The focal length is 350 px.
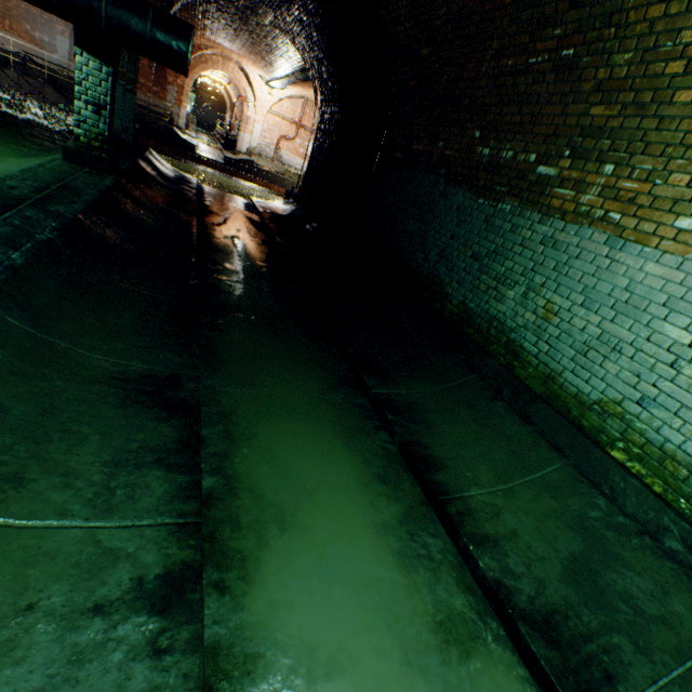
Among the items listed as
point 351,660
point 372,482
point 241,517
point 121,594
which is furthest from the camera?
point 372,482

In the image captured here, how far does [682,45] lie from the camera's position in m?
2.65

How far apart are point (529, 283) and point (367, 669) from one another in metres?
3.63

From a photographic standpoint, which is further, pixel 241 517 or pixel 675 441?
pixel 675 441

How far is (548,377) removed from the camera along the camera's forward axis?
3465 mm

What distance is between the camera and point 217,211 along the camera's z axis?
329 inches

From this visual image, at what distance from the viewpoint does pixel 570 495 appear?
2.79m

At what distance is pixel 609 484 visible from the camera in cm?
281

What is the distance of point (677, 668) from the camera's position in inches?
76.4

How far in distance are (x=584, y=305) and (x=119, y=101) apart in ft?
36.7

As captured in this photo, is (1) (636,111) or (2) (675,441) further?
(1) (636,111)

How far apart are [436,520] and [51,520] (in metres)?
2.26

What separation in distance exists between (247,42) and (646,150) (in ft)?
57.1

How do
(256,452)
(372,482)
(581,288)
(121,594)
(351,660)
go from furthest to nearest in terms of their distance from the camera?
(581,288)
(372,482)
(256,452)
(351,660)
(121,594)

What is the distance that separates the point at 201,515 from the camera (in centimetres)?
182

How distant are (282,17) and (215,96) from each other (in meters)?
34.3

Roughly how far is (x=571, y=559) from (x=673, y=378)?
156 centimetres

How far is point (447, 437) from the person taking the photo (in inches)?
127

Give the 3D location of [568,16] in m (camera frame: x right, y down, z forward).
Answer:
(2.15, -3.18, 3.34)

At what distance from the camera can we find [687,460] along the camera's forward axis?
2.51 meters

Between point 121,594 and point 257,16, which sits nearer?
point 121,594

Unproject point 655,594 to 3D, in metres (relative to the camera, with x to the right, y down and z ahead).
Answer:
(2.00, 1.60, 2.23)

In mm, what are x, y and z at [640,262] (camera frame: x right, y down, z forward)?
(2475, -704, 2906)
